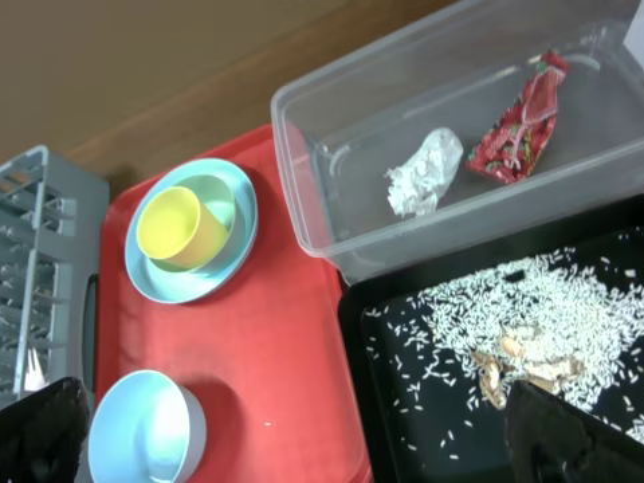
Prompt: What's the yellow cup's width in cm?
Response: 8.5

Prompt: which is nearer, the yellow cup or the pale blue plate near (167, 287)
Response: yellow cup

